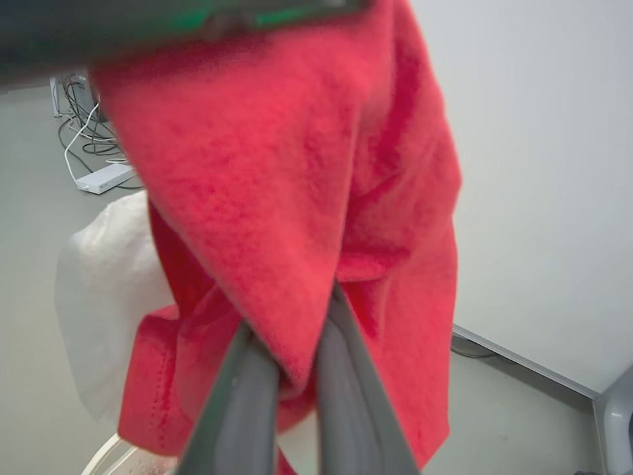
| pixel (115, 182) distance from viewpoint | 111.5 centimetres |
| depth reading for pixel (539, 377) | 70.0 centimetres |
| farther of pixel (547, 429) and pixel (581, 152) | pixel (547, 429) |
